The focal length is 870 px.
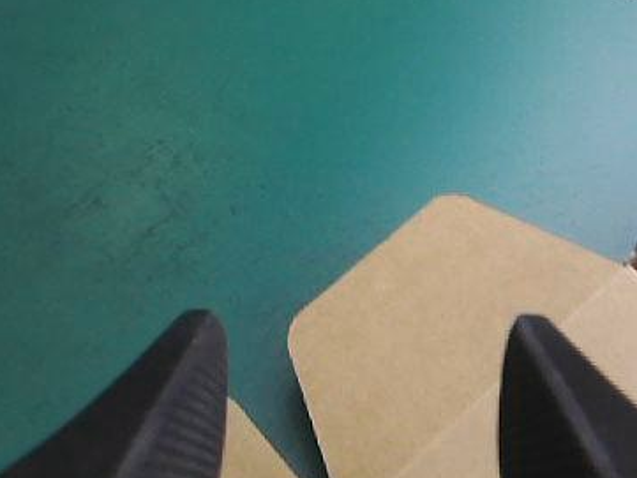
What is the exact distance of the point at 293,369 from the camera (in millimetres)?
492

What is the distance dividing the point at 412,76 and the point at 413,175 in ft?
0.298

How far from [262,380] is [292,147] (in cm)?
16.7

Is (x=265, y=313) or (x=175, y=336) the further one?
(x=265, y=313)

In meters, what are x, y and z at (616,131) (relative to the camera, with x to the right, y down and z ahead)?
(0.208, -0.075, 0.596)

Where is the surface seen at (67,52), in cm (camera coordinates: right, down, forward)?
(-18.2, -13.6, 63.1)

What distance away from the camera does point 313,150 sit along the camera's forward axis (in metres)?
0.581

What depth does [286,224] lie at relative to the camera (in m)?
0.547

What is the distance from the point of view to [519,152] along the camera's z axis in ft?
1.915

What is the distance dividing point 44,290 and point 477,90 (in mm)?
318

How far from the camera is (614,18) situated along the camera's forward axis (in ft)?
2.165

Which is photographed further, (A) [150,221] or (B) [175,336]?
(A) [150,221]

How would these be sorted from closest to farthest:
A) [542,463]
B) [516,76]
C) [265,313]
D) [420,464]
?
1. [542,463]
2. [420,464]
3. [265,313]
4. [516,76]

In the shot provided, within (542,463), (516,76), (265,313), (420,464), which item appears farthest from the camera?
(516,76)

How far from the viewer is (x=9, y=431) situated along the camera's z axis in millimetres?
472

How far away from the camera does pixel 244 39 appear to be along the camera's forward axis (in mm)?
642

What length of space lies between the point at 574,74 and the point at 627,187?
0.343ft

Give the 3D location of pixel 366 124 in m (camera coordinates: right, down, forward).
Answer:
(0.033, -0.079, 0.595)

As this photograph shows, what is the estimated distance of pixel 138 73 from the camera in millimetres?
621

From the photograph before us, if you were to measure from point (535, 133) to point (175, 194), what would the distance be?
0.812 feet

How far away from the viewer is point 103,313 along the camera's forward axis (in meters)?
0.511

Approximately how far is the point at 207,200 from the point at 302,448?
172 mm

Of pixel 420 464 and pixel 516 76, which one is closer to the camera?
pixel 420 464
